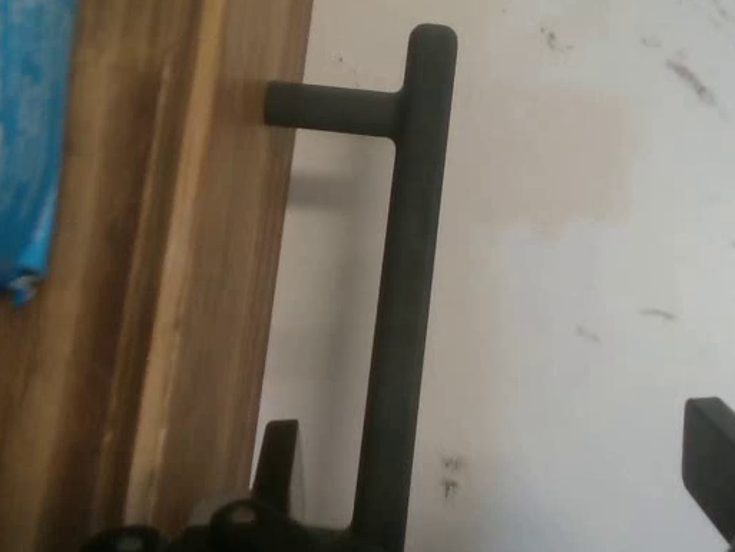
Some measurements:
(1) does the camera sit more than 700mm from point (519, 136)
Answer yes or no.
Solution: no
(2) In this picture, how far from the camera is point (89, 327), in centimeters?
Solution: ~18.6cm
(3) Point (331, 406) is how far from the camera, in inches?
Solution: ~12.4in
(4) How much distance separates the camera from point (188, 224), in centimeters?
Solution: ~19.3cm
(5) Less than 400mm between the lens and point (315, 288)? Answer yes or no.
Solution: yes
